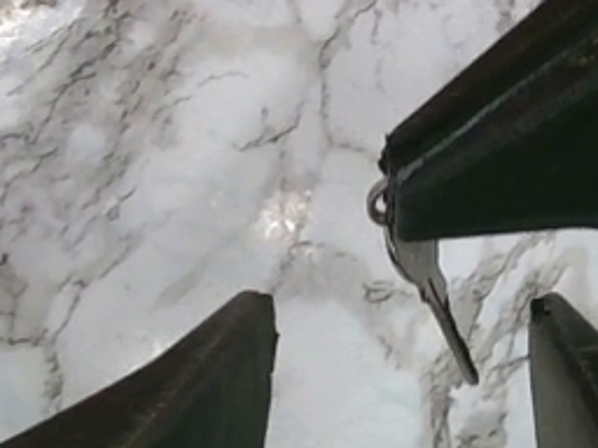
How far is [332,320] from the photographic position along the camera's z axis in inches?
13.03

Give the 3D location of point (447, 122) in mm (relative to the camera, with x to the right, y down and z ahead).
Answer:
(21, -14, 127)

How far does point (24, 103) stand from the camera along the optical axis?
0.289 metres

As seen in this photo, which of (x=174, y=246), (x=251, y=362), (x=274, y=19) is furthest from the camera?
(x=274, y=19)

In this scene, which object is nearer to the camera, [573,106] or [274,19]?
[573,106]

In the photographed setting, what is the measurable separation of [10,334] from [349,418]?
0.118m

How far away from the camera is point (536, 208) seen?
0.133 meters

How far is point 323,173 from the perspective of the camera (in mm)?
338

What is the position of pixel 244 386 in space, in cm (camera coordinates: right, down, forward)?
(-0.7, 2.2, 12.9)

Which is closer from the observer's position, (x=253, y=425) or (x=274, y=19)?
(x=253, y=425)

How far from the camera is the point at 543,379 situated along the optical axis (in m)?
0.124

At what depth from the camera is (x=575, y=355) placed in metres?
0.109

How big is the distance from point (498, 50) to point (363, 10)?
24.4 cm

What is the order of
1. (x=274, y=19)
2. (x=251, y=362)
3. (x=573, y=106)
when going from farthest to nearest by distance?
1. (x=274, y=19)
2. (x=251, y=362)
3. (x=573, y=106)

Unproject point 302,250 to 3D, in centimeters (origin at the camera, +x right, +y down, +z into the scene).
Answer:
(0.2, 0.9, 32.9)

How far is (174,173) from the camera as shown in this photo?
309 mm

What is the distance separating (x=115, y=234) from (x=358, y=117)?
10.5 centimetres

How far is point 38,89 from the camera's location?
0.292 metres

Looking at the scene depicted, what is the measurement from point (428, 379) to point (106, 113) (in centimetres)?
15.2

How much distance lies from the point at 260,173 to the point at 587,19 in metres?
0.217

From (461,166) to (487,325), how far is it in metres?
0.254

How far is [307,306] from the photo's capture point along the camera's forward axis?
0.326m
